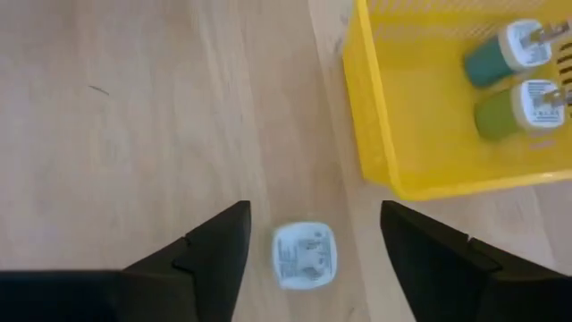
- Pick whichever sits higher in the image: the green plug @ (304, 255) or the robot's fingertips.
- The robot's fingertips are higher in the image.
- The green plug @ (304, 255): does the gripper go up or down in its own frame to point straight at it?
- It's down in the gripper's frame.
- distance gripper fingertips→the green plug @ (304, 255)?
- Around 0.050 m, I'd say.
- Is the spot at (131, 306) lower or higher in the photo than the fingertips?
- The spot at (131, 306) is lower in the photo.
